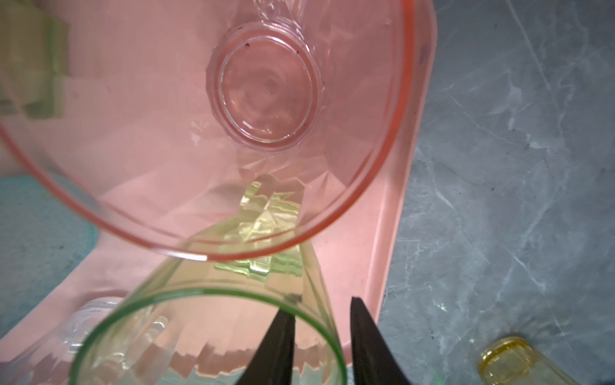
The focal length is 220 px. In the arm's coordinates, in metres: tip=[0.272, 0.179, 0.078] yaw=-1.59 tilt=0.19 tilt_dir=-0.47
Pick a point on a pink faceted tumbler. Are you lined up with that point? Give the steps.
Pink faceted tumbler: pixel (206, 122)
Going straight down, the gripper lands at: (310, 236)
Error right in the picture ≈ -0.061 m
Error up in the picture ≈ 0.074 m
Picture right, in the arm's axes = (cos(yaw), sin(yaw)) = (cos(-1.59), sin(-1.59)) = (-0.019, -1.000)
Picture up, in the arm's axes = (-sin(yaw), cos(yaw)) = (1.000, -0.019)
Move = error right · picture right + error up · picture up = -0.061 · (-0.019, -1.000) + 0.074 · (1.000, -0.019) = (0.075, 0.060) m
Target = tip + move = (0.272, 0.179) + (0.075, 0.060) = (0.347, 0.239) m
Length of the move = √(0.075² + 0.060²) = 0.096 m
Lined up (within 0.02 m)? 0.096 ≥ 0.02, so no
